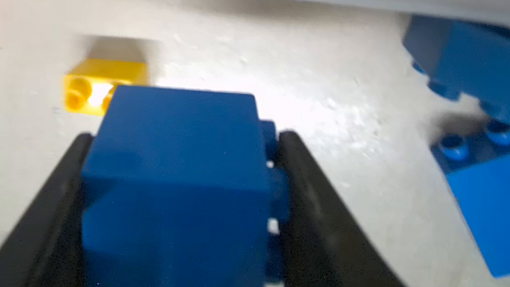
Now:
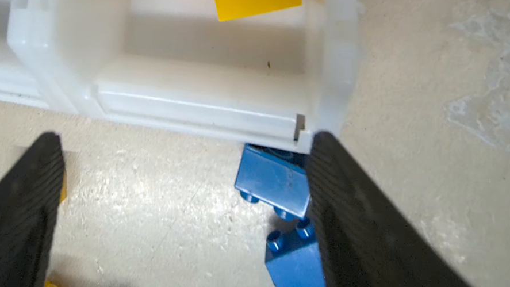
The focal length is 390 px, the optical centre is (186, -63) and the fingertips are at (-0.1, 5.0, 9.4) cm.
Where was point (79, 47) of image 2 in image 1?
out of view
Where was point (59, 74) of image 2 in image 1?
out of view
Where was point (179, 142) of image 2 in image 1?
[309, 27]
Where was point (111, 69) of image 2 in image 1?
out of view
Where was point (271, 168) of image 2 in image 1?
[499, 51]
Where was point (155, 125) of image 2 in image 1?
out of view
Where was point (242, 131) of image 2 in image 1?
[447, 2]
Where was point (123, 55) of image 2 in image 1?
out of view
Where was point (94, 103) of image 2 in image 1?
out of view
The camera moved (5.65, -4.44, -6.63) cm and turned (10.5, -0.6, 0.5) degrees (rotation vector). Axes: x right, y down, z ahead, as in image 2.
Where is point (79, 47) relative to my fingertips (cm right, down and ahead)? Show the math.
Same point in image 1: out of view, so can't triangulate
Depth ≈ 17.6 cm
Right of the camera ≈ -4.8 cm
Down from the camera ≈ 4.6 cm
Offset = (right, down, depth) − fingertips = (-4.8, 4.6, 17.6) − (-0.1, 5.0, 9.4) = (-4.7, -0.4, 8.2) cm
Between the fingers? no
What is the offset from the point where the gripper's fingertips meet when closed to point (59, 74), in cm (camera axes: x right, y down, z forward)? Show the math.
Same point in image 1: out of view, so can't triangulate
Depth ≈ 17.1 cm
Right of the camera ≈ -5.6 cm
Down from the camera ≈ 5.6 cm
Offset = (right, down, depth) − fingertips = (-5.6, 5.6, 17.1) − (-0.1, 5.0, 9.4) = (-5.5, 0.6, 7.7) cm
Between the fingers? no
